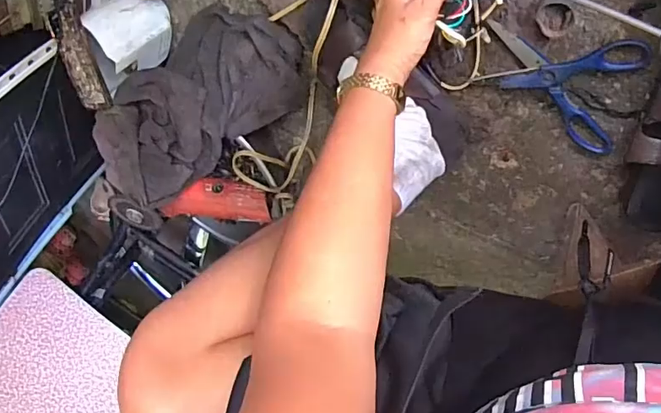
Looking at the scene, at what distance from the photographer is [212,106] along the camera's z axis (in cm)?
67.8

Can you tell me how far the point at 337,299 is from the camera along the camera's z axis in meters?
0.340

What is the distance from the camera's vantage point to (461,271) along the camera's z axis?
0.805 metres

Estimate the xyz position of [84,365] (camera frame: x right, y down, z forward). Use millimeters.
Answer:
(-408, 254, 744)

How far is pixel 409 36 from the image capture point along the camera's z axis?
16.11 inches

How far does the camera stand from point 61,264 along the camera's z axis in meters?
1.800

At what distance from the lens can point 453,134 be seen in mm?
581

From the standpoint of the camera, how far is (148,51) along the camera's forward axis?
70.1cm

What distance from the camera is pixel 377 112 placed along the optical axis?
402 millimetres

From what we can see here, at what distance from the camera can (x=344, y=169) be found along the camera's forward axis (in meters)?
0.382
